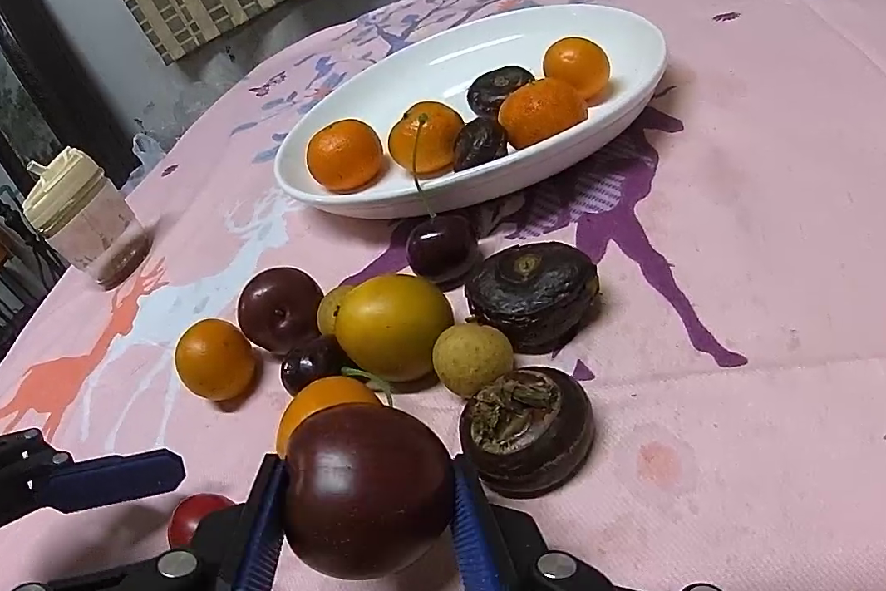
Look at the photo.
How wide does the large dark purple plum at x=366, y=500 measure? Tell me briefly.
It measures about 3.7 centimetres.

Any idea how far the large dark purple plum at x=366, y=500 is from the cream lid at x=66, y=184? Tell me briefly.
Somewhere around 40.1 centimetres.

Report the depth value at the large dark purple plum at x=366, y=500. Tell me briefly.
It's roughly 9.9 centimetres from the lens.

Tell me the distance from the viewpoint to the cream lid at x=66, y=184. Tell me briefly.
Close to 36.3 centimetres.

